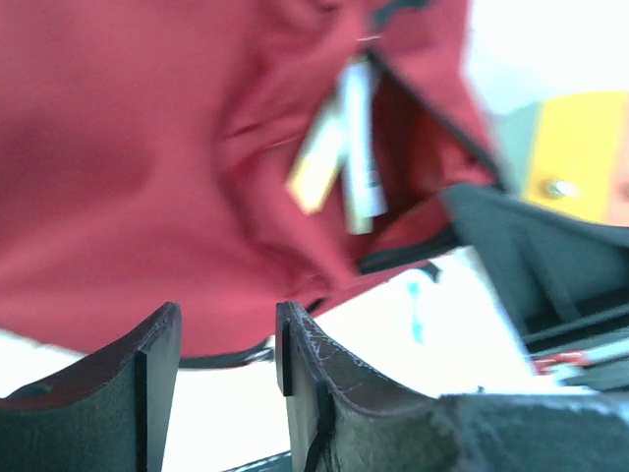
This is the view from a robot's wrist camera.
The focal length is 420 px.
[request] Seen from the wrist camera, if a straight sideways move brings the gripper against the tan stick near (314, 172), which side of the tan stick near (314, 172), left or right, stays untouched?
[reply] Right.
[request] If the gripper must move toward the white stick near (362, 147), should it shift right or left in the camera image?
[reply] Right.
